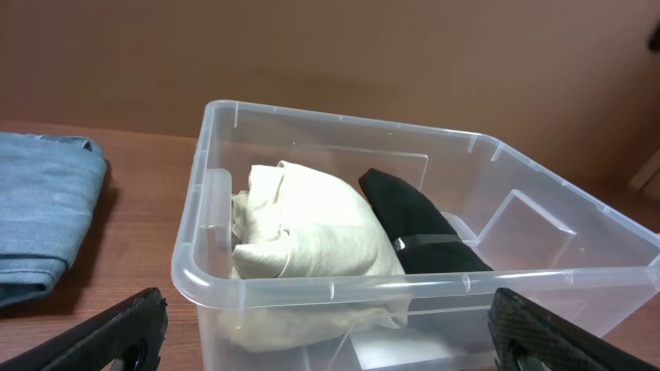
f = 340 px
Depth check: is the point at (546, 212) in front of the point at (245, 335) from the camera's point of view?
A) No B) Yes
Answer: A)
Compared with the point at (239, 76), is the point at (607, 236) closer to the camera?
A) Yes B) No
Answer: A)
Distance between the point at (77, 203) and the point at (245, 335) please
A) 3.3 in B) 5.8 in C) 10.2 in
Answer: C)
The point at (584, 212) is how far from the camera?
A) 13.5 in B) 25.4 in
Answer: A)
